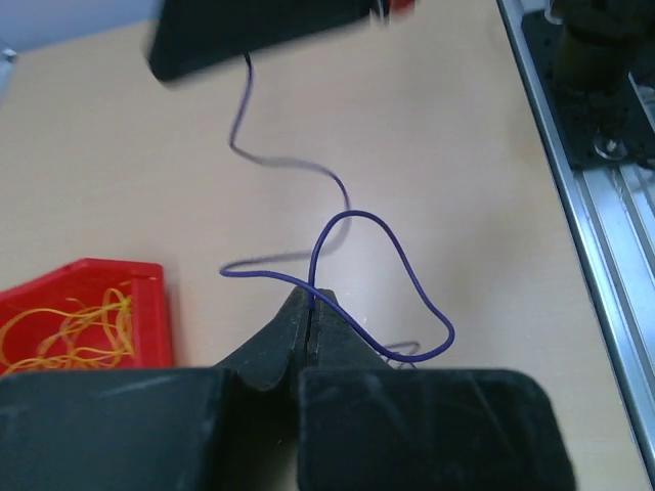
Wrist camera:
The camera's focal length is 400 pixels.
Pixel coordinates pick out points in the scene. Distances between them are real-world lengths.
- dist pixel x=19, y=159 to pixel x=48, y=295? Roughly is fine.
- Around 0.30m
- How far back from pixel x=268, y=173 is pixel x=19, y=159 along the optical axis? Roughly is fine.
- Around 0.10m
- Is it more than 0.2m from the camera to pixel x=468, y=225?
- Yep
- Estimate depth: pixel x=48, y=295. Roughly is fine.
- Around 0.35m
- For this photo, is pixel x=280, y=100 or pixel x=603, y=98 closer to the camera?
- Pixel x=603, y=98
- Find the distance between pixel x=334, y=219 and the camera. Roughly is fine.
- Around 0.38m
